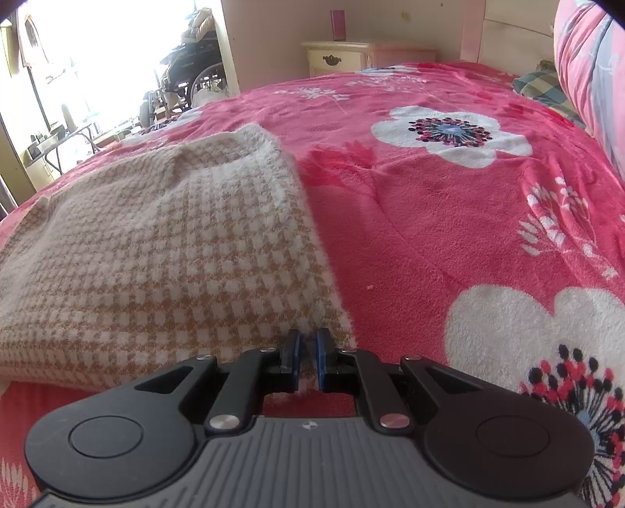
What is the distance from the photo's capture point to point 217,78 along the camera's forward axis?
1.518 metres

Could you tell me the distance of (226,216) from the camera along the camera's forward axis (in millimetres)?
177

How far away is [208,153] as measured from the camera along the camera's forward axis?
10.30 inches

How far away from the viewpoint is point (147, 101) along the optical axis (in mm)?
1659

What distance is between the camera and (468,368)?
131 millimetres

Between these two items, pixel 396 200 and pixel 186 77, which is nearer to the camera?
pixel 396 200

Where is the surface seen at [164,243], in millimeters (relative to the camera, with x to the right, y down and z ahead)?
(-90, -15, 165)

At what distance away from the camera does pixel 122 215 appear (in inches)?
6.98

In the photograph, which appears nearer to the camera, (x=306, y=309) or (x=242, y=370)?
(x=242, y=370)

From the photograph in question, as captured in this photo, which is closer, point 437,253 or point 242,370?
point 242,370

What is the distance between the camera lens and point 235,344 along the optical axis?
0.414ft

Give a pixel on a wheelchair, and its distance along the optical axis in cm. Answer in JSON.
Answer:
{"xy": [191, 81], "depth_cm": 154.2}

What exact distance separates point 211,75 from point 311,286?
6.380 feet

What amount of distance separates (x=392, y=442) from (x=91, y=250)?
0.192m

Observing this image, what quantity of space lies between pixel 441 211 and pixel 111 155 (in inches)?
21.59

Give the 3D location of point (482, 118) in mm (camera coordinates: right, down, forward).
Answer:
(271, -236, 363)

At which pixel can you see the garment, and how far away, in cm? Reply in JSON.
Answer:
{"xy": [164, 250], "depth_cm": 16.1}

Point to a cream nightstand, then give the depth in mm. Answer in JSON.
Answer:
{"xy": [344, 58], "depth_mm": 950}

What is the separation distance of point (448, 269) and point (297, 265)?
10.3 centimetres

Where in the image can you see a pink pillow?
(589,70)

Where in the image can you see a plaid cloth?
(547, 90)

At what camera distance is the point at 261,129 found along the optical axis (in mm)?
280
